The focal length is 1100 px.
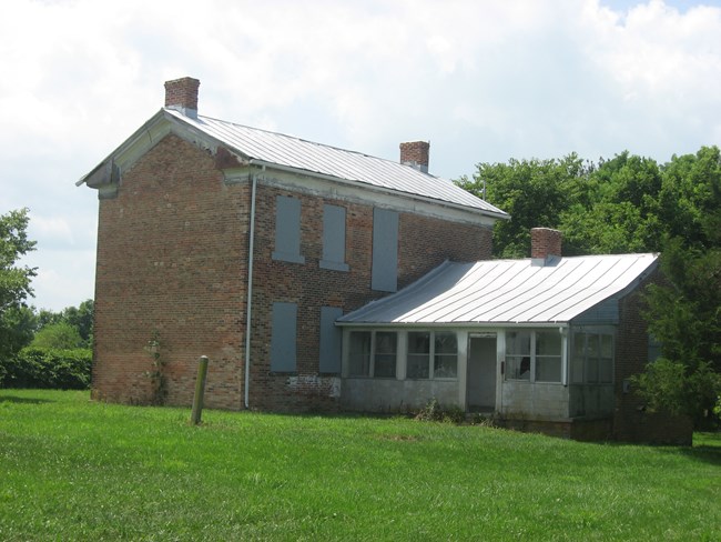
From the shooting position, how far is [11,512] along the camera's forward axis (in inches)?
404

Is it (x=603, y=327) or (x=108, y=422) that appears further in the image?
(x=603, y=327)

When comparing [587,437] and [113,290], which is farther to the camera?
[113,290]

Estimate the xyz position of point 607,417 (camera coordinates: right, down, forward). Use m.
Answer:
(5.36, 3.17, 23.84)

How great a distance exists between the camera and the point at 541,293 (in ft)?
82.9

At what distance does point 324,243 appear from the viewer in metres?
26.2

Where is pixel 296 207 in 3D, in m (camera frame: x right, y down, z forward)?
(-1.48, -1.48, 25.50)

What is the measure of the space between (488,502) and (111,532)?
4870mm

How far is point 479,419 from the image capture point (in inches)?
928

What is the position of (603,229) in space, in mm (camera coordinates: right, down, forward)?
(9165, -1566, 41344)

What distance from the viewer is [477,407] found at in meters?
25.3

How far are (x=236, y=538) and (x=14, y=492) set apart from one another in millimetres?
2493

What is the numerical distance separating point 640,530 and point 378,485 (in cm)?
320

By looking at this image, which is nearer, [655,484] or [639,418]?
[655,484]

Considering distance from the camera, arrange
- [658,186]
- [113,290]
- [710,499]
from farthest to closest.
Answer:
[658,186] → [113,290] → [710,499]

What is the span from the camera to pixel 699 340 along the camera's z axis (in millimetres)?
20422

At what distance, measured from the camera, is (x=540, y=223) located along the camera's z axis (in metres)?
46.7

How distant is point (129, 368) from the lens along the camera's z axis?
88.1ft

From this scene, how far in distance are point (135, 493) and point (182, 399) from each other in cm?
1406

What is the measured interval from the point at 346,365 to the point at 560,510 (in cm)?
1394

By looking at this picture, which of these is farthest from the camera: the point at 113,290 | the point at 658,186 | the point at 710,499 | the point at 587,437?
the point at 658,186

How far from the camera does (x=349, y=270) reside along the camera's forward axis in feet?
88.3

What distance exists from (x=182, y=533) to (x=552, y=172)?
39444 mm
